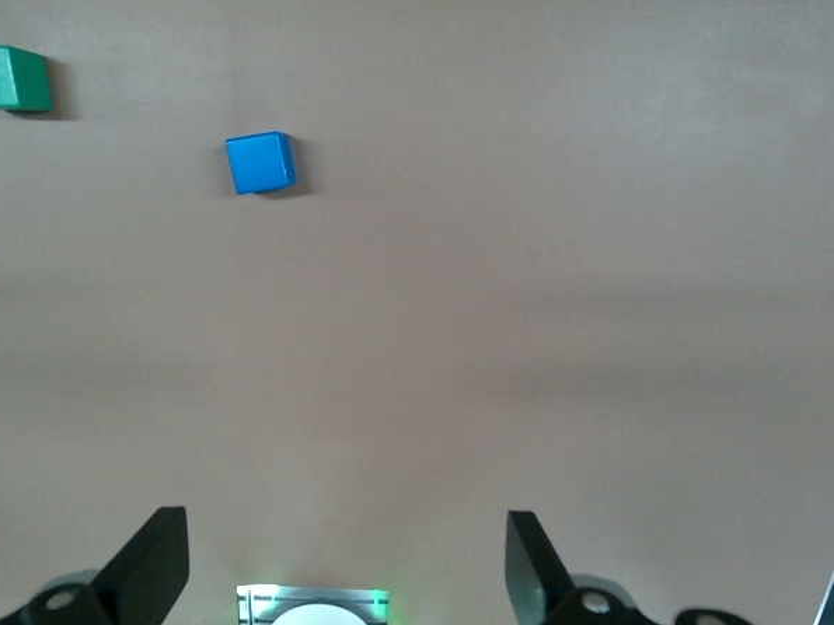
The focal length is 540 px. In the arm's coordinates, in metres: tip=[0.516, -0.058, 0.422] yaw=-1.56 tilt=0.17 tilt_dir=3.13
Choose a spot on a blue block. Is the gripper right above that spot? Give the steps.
Blue block: pixel (262, 166)
Where the gripper would land: (376, 270)
Offset right in the image ≈ -0.101 m
Offset up in the image ≈ 0.107 m
Image right, in the arm's axes = (cos(yaw), sin(yaw)) = (cos(-1.56), sin(-1.56)) = (0.011, -1.000)
Image up, in the arm's axes = (-sin(yaw), cos(yaw)) = (1.000, 0.011)
Move = offset right · image right + offset up · image up = -0.101 · (0.011, -1.000) + 0.107 · (1.000, 0.011) = (0.106, 0.102) m
New position = tip + move = (0.516, -0.058) + (0.106, 0.102) = (0.622, 0.044) m
Length of the move = √(0.106² + 0.102²) = 0.147 m
Lined up (within 0.02 m)? 0.147 ≥ 0.02, so no
